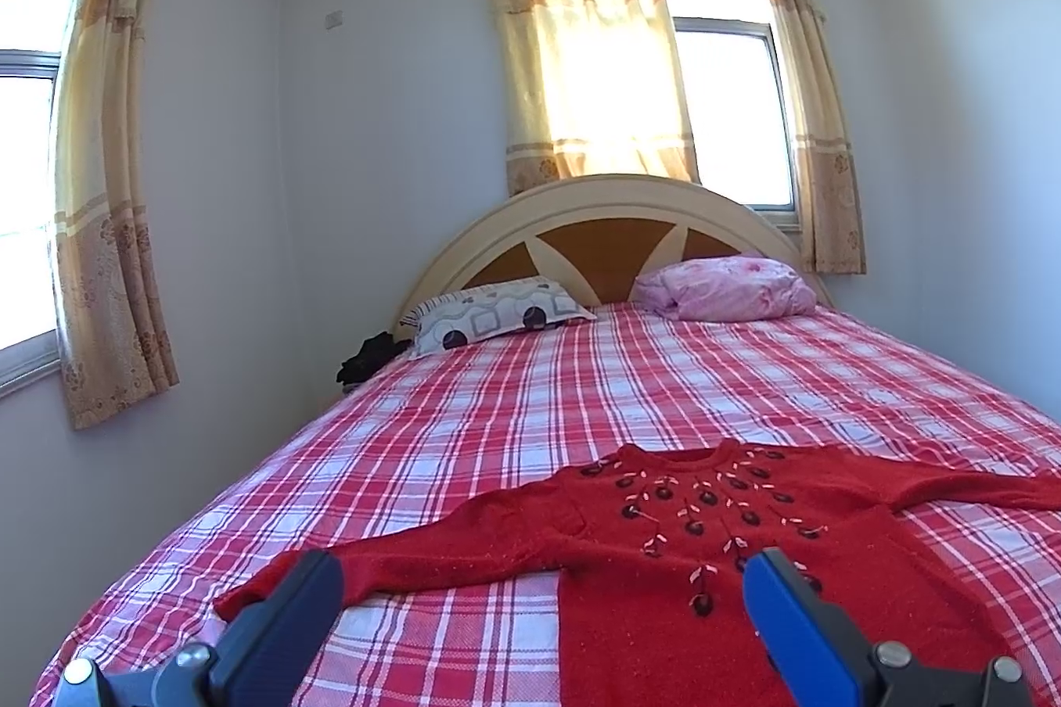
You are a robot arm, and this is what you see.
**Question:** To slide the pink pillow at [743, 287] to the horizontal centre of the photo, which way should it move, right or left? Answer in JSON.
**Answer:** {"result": "left"}

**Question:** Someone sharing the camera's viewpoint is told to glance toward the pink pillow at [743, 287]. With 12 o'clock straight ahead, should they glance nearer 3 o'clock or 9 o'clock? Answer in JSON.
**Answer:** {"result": "3 o'clock"}

